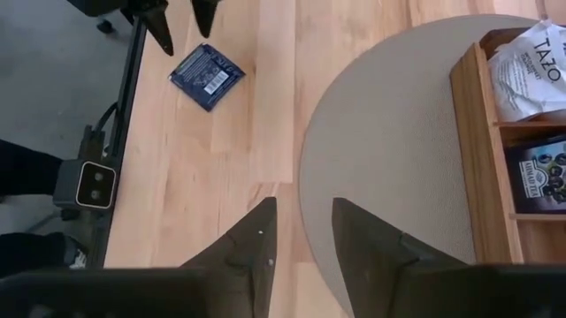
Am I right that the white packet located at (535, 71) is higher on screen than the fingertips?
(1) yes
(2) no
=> 1
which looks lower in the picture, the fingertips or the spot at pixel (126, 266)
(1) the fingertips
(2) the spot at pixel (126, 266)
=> 2
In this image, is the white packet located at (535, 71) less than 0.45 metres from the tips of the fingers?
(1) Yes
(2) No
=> 1
